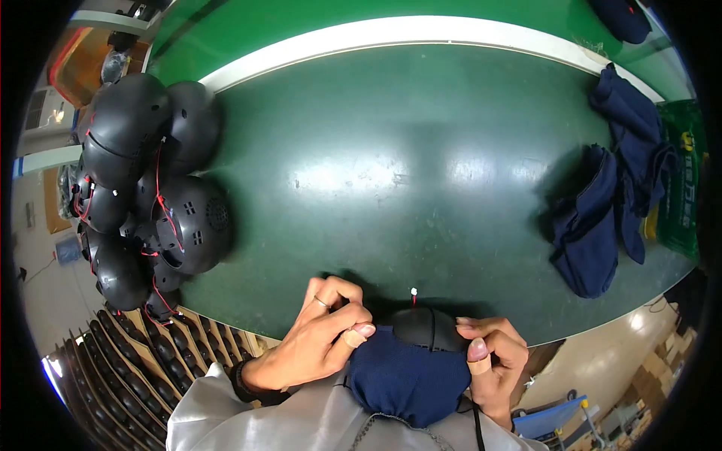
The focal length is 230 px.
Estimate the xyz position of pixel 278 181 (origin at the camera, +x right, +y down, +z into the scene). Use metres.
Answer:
(-0.100, -0.041, 0.255)

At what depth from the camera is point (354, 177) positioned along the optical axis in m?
0.239

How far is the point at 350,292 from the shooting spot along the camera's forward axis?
23.8cm

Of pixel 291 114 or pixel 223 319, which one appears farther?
pixel 223 319

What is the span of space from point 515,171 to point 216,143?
1.199ft

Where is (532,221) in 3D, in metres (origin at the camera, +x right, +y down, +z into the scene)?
(0.188, 0.005, 0.208)

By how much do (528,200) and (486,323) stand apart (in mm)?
138

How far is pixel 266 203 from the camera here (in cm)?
26.6

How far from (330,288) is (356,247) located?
5.4 centimetres

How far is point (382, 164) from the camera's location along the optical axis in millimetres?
231

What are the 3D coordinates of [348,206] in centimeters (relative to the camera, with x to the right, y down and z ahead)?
(-1.7, -1.1, 24.6)

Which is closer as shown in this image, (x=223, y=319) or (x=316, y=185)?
(x=316, y=185)

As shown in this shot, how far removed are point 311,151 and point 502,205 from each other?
0.700 ft

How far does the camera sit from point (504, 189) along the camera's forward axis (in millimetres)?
208

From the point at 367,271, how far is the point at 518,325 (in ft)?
0.727

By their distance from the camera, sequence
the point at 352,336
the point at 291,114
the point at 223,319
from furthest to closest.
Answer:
the point at 223,319 → the point at 291,114 → the point at 352,336

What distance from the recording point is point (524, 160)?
0.197m

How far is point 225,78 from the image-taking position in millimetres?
234

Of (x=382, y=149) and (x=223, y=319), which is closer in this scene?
(x=382, y=149)

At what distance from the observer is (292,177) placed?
25.0 cm

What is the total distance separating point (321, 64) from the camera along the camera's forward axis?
215mm

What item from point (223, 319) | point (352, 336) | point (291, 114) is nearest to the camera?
point (352, 336)

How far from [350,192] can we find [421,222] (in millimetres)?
81
